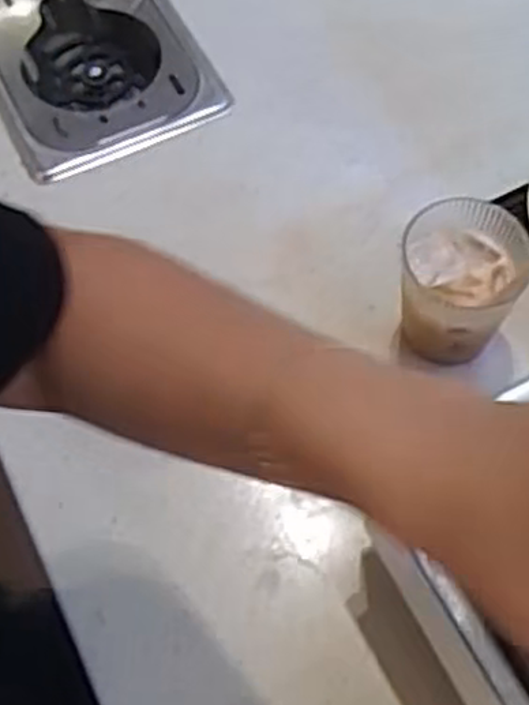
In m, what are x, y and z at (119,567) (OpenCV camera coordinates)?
(-0.083, 0.123, 0.573)

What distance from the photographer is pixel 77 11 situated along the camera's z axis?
0.801 m

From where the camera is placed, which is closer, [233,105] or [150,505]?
[150,505]

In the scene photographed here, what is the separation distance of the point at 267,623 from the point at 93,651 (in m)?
0.097

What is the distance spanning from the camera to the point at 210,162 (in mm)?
692

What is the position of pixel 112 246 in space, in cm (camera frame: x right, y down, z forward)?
(-5.6, -3.9, 35.6)

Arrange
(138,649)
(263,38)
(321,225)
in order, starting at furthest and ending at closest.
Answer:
(263,38) > (321,225) > (138,649)

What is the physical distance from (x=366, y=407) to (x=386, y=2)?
62.1cm

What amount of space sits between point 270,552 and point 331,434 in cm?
33.4

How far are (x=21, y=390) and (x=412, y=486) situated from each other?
0.184m

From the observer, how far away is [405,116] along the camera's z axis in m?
0.724

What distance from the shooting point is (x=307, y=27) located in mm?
768

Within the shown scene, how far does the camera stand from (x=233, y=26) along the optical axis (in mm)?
786

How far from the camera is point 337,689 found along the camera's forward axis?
0.541 m

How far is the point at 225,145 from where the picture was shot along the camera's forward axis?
0.700m

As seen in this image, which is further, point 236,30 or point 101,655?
point 236,30

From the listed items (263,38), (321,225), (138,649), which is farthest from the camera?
(263,38)

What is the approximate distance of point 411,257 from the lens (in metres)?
0.581

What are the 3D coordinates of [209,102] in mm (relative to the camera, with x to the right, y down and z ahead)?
(-43, -191, 724)

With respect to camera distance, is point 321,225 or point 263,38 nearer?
point 321,225

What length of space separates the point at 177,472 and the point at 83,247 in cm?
27.0

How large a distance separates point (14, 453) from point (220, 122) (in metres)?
0.281

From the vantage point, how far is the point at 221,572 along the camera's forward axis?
572 mm
